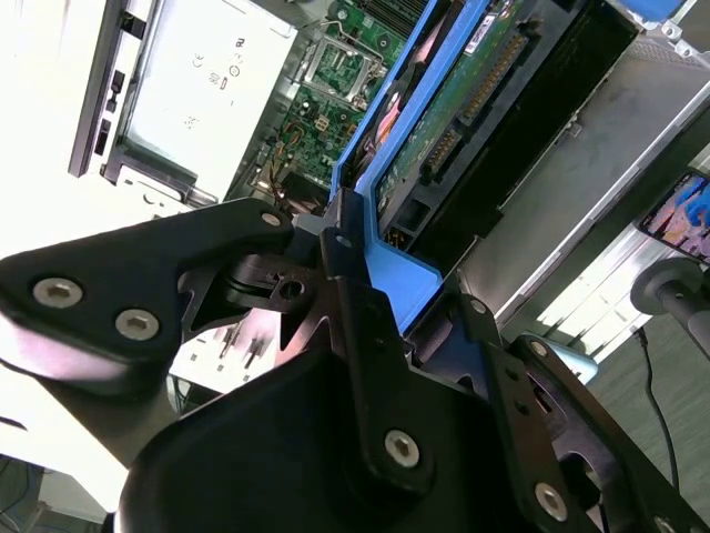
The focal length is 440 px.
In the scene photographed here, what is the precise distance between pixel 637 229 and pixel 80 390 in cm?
55.3

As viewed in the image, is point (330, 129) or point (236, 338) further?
point (236, 338)

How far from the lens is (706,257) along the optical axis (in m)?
0.50

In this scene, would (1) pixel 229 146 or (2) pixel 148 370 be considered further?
(1) pixel 229 146

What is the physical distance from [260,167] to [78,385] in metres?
0.40

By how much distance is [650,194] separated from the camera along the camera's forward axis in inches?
11.62

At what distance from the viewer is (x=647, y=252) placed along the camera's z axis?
1.683 ft

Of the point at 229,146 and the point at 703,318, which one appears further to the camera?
the point at 703,318

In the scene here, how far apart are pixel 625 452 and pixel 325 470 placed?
6.7cm

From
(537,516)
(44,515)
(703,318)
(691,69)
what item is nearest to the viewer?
(537,516)

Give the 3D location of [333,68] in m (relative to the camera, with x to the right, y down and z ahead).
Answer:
(-0.019, -0.179, 0.401)

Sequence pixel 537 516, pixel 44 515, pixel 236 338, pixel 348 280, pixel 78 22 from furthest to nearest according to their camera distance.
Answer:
1. pixel 44 515
2. pixel 236 338
3. pixel 78 22
4. pixel 348 280
5. pixel 537 516

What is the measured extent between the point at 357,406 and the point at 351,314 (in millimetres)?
22

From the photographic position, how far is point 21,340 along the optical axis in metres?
0.06

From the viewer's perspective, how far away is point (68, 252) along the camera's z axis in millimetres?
74

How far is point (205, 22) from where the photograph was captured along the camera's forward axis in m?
0.26

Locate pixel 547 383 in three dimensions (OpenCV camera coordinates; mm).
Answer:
(48, 29, 107)

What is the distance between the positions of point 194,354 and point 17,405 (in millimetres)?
583

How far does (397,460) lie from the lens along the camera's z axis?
2.47 inches

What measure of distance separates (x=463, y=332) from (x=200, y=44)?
25.1 cm

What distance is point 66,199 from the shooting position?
49.5cm

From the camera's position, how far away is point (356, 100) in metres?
0.41

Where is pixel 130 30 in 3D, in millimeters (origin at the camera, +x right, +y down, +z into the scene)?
(-132, -138, 257)
